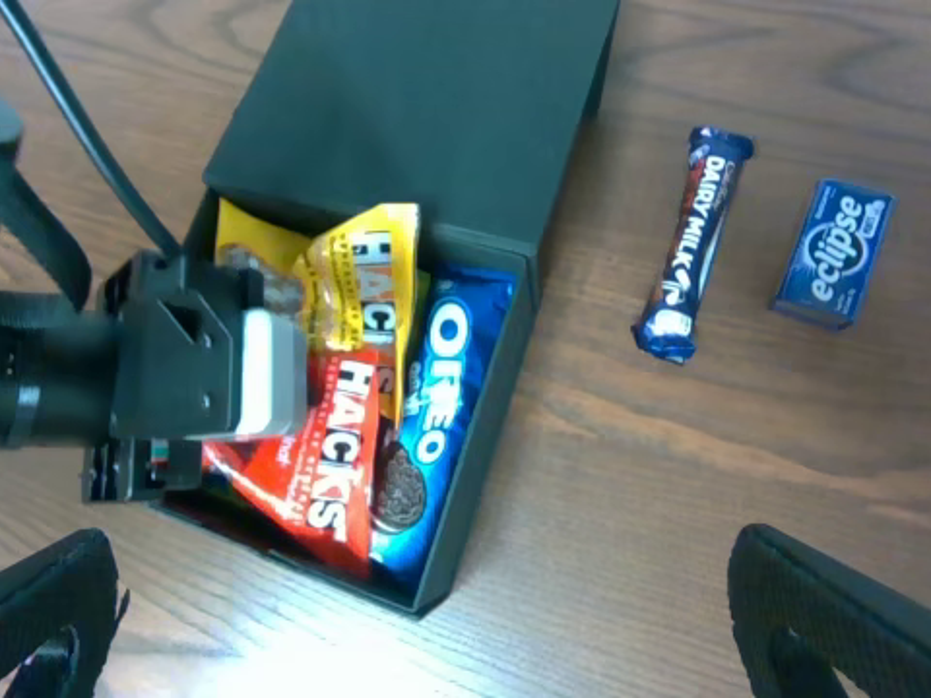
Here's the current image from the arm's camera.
Suppose you stand behind the camera facing the same way. Which shoulder, left or right, is the blue Eclipse box at (821, 293) closer to? Right
Moving sideways, through which edge could the blue Eclipse box at (821, 293) leave the frame only after the longer trip: right or left? Left
